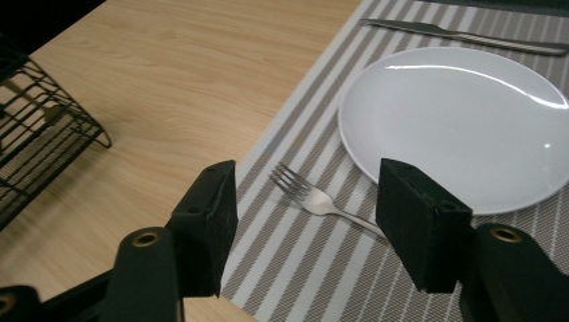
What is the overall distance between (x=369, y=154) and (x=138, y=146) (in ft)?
0.85

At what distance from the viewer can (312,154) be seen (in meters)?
0.29

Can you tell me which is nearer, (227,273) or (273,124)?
(227,273)

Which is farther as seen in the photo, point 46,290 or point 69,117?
point 69,117

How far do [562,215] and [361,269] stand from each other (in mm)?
161

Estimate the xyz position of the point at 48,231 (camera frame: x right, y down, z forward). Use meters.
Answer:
(-0.241, 0.073, 0.297)

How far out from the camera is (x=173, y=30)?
0.47 meters

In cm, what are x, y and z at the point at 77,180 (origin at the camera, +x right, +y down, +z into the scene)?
(-23.5, 2.2, 32.9)

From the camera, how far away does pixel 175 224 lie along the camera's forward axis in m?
0.07

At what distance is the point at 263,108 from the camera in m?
0.34

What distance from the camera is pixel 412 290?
0.21 meters

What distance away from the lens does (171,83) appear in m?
0.40

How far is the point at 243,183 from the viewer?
0.29m

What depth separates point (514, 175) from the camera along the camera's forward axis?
0.800 ft

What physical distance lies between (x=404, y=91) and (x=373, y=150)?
8.7 centimetres

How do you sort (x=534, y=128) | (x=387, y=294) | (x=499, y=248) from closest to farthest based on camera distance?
(x=499, y=248) → (x=387, y=294) → (x=534, y=128)

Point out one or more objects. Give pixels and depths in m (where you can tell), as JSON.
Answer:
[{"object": "silver fork", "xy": [321, 200], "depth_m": 0.262}, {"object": "white plate", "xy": [456, 121], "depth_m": 0.284}, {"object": "striped placemat", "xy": [322, 267], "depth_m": 0.233}, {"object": "knife", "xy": [463, 36], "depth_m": 0.345}, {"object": "black wire caddy", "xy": [32, 134]}]

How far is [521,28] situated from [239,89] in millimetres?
345
